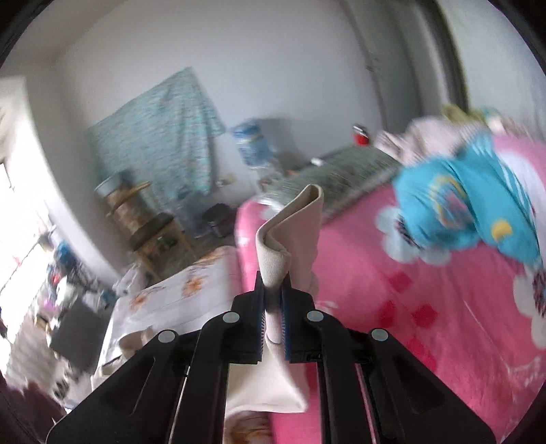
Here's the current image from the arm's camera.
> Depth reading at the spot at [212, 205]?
2.05 meters
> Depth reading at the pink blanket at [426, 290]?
0.30 meters
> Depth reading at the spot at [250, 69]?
1.53 meters
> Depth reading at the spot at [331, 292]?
0.39 meters
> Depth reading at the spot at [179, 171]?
1.83 meters
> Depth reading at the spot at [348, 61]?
1.59 meters
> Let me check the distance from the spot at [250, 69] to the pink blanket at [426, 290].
2.03 meters
